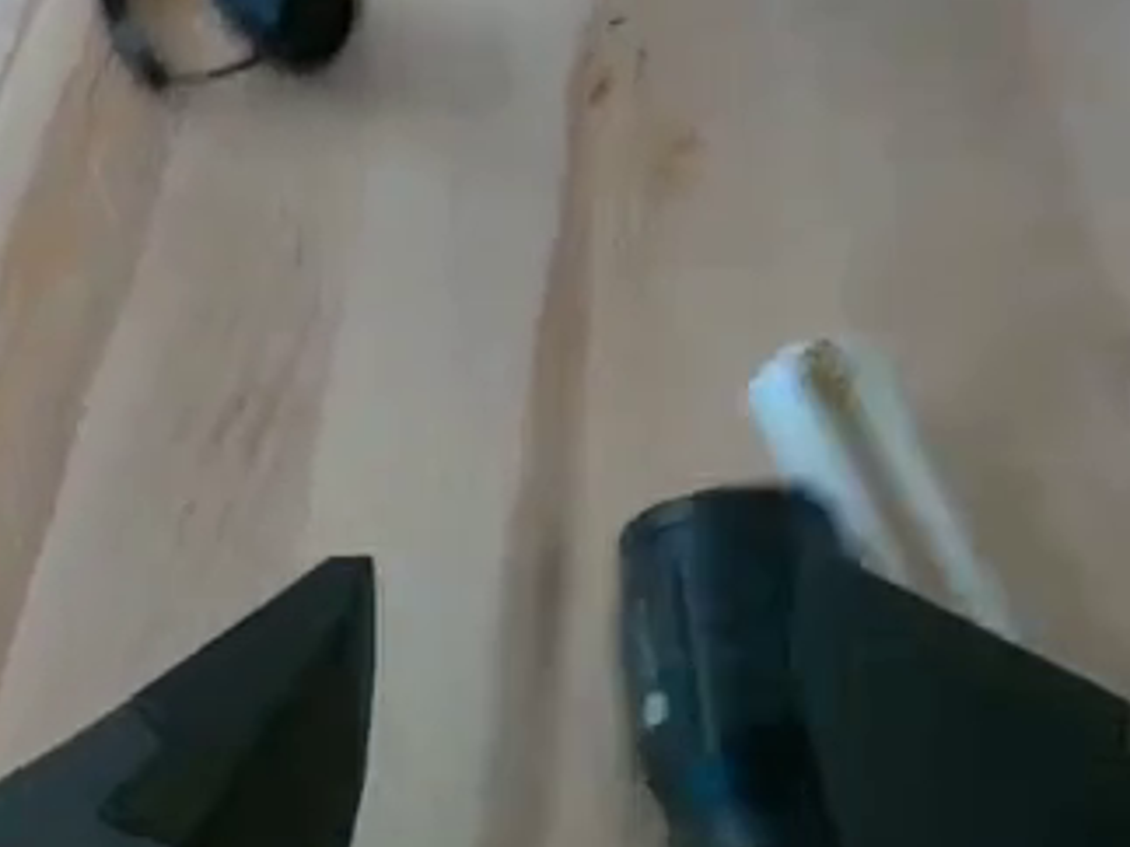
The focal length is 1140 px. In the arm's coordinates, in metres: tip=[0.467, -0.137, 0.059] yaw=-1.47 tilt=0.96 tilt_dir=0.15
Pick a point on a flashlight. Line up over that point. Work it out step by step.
Flashlight: at (722, 712)
Going straight down, the gripper lands at: (583, 796)
Offset right in the image ≈ 0.019 m
Offset up in the image ≈ 0.005 m
Image right, in the arm's axes = (cos(yaw), sin(yaw)) = (cos(-1.47), sin(-1.47)) = (0.101, -0.995)
Image up, in the arm's axes = (-sin(yaw), cos(yaw)) = (0.995, 0.101)
Move = offset right × image right + offset up × image up = 0.019 × (0.101, -0.995) + 0.005 × (0.995, 0.101) = (0.007, -0.018) m
Goal = tip + move = (0.467, -0.137) + (0.007, -0.018) = (0.474, -0.155) m
Length of the move = √(0.007² + (-0.018)²) = 0.019 m
Lined up to begin with (within 0.02 m)? 0.019 < 0.02, so yes
